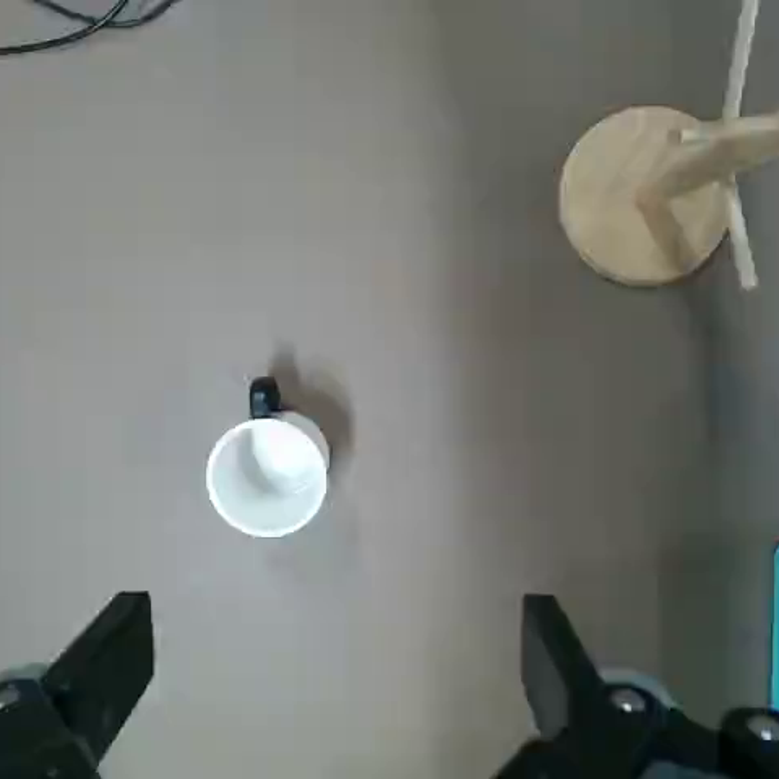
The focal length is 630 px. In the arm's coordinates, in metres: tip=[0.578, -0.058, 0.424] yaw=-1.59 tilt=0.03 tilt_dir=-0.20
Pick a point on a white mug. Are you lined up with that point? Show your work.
White mug: at (268, 463)
Spot straight below the gripper: (370, 410)
Error right in the picture: about -0.095 m
Error up in the picture: about -0.049 m
Picture right, in the arm's axes = (cos(yaw), sin(yaw)) = (cos(-1.59), sin(-1.59)) = (-0.019, -1.000)
Picture up, in the arm's axes = (-sin(yaw), cos(yaw)) = (1.000, -0.019)
Move = error right * picture right + error up * picture up = -0.095 * (-0.019, -1.000) + (-0.049) * (1.000, -0.019) = (-0.047, 0.096) m
Goal = tip + move = (0.578, -0.058) + (-0.047, 0.096) = (0.531, 0.038) m
Distance to move = sqrt((-0.047)^2 + 0.096^2) = 0.107 m
Lined up (within 0.02 m)? 0.107 >= 0.02, so no
